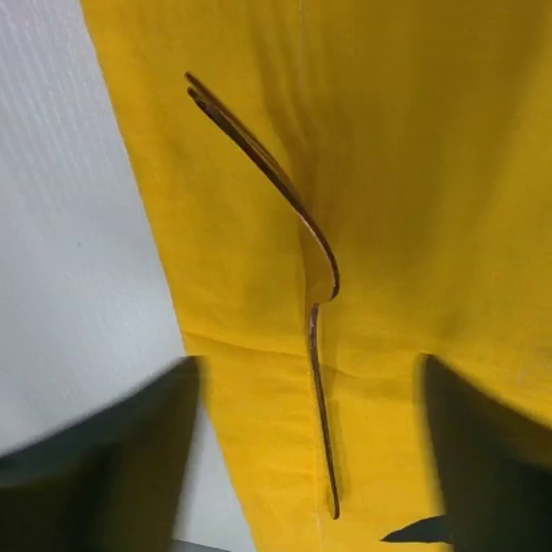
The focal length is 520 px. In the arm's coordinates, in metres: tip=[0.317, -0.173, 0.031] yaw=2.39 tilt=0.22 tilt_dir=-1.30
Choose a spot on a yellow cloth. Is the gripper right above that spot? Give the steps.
Yellow cloth: pixel (503, 147)
Going straight down, the gripper lands at: (319, 332)
Error right in the picture: about 0.038 m
Error up in the picture: about 0.066 m
Picture right, in the arm's axes = (cos(yaw), sin(yaw)) = (cos(2.39), sin(2.39)) = (-0.731, 0.683)
Picture up, in the arm's axes = (-sin(yaw), cos(yaw)) = (-0.683, -0.731)
Move = error right * picture right + error up * picture up = 0.038 * (-0.731, 0.683) + 0.066 * (-0.683, -0.731) = (-0.073, -0.022) m
Target = tip + move = (0.317, -0.173) + (-0.073, -0.022) = (0.244, -0.195) m
Length of the move = sqrt((-0.073)^2 + (-0.022)^2) = 0.076 m
Lined up (within 0.02 m)? 0.076 >= 0.02, so no
